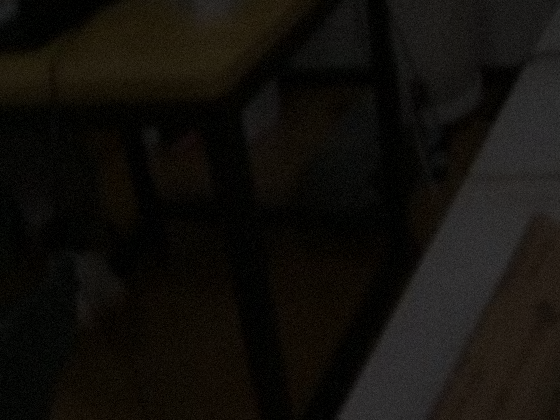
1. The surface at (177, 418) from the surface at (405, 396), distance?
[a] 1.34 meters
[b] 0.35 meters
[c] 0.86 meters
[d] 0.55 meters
a
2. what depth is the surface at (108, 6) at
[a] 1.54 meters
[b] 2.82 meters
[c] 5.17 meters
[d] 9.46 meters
a
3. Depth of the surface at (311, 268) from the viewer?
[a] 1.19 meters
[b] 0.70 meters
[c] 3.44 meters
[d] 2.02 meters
d
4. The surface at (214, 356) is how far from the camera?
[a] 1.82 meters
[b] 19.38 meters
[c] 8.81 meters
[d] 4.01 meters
a
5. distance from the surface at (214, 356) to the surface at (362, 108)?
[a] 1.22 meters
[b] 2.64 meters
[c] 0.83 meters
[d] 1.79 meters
c
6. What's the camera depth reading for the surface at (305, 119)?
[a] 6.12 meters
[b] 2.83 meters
b
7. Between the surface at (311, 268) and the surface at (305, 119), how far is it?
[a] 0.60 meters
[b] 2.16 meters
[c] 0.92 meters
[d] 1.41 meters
c
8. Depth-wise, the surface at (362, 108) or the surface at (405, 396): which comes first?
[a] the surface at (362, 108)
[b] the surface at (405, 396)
b
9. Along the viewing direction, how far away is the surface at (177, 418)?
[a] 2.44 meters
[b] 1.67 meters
b
